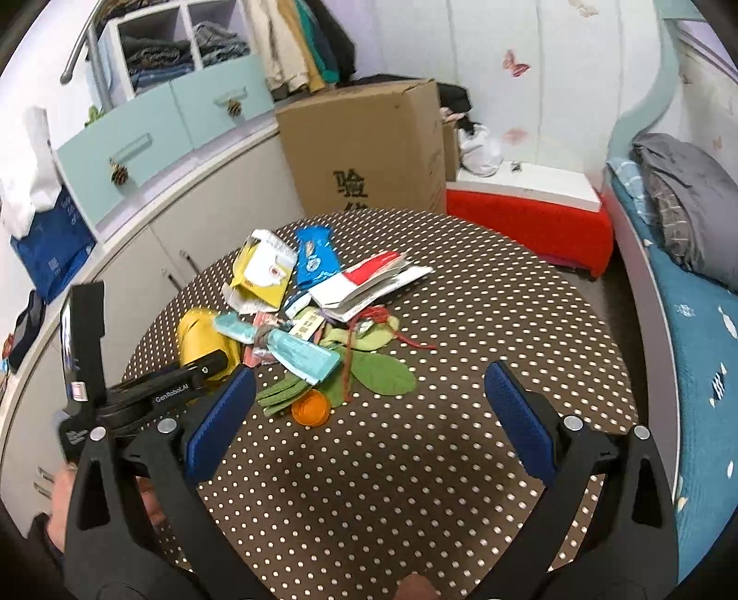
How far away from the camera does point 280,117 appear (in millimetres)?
736

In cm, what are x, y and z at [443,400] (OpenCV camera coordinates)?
(5.5, 8.8, 19.9)

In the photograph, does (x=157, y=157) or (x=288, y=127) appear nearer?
(x=157, y=157)

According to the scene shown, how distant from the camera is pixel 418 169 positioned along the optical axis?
0.740m

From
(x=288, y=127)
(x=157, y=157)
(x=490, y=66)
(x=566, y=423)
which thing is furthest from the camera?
(x=490, y=66)

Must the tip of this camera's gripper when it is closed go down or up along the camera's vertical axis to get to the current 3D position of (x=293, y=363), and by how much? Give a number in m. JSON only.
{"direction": "down", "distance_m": 0.024}

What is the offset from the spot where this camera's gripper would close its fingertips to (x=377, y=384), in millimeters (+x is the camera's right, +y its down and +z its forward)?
(4, 43, 88)

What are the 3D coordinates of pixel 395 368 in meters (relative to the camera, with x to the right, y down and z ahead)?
(0.020, 0.068, 0.225)

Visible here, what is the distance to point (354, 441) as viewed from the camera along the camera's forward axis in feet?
0.617

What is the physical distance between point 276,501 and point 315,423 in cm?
7.4

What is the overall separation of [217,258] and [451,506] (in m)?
0.793

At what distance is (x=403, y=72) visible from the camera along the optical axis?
106.7cm

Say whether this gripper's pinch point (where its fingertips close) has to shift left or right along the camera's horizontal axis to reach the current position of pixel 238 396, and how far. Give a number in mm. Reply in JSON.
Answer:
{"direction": "left", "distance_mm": 50}

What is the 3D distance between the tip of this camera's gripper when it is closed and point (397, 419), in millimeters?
94

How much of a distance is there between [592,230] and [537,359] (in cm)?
107.1

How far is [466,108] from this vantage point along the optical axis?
0.992m

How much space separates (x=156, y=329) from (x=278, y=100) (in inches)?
37.26

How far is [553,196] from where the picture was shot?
93.7 centimetres

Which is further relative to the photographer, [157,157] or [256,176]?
[256,176]

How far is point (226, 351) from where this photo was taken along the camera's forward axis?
0.791 ft

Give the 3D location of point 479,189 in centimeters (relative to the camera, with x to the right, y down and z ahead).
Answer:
(45.0, -39.4, 106.6)

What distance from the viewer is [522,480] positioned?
0.460ft

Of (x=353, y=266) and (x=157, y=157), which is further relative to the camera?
(x=157, y=157)

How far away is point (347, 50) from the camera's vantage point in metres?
0.909

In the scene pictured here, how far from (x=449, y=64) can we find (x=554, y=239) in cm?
91.1

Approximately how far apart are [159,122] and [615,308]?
181.0cm

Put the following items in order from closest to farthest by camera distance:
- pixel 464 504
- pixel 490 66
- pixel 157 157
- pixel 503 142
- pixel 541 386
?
1. pixel 464 504
2. pixel 541 386
3. pixel 157 157
4. pixel 490 66
5. pixel 503 142
